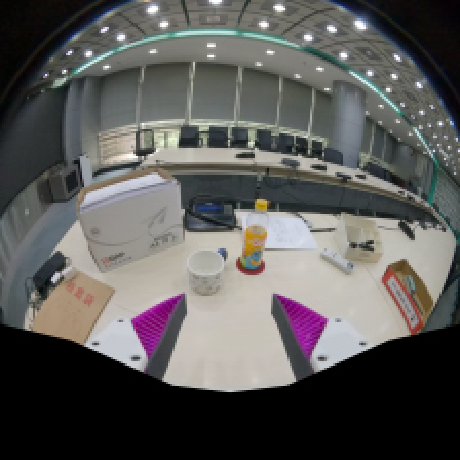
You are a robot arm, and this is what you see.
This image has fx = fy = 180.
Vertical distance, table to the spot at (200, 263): 4.3 cm
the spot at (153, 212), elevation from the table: 15.2 cm
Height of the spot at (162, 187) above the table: 21.9 cm
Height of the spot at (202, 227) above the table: 1.8 cm
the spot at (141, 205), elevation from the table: 18.5 cm
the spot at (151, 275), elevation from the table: 0.0 cm
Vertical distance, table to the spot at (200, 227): 1.8 cm
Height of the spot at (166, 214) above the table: 13.3 cm
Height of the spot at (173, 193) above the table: 19.6 cm
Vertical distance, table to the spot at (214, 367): 0.0 cm
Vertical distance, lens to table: 39.6 cm
